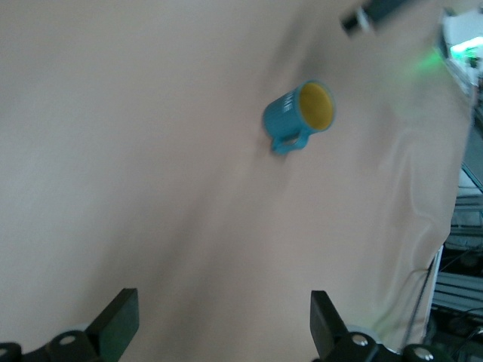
From the wrist camera, does the cup show up left or right of the gripper?
Answer: right
Robot self-check: advance 80 cm in gripper direction; still short of the cup? True or false?
Answer: false
